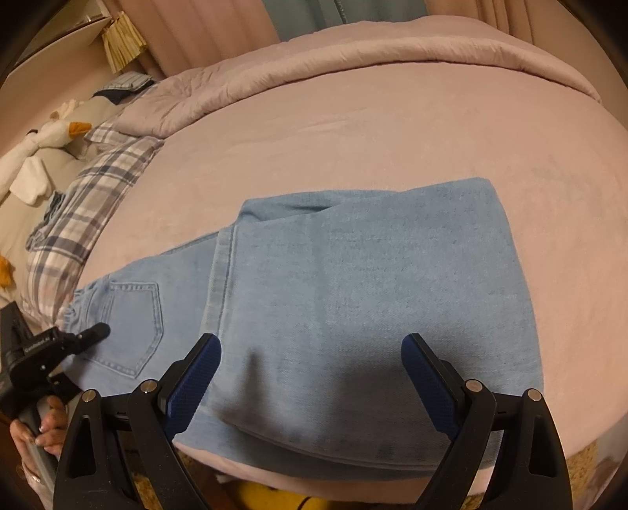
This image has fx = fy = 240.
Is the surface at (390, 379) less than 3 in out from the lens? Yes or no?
No.
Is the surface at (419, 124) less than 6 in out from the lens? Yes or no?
No.
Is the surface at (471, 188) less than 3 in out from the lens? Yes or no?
No.
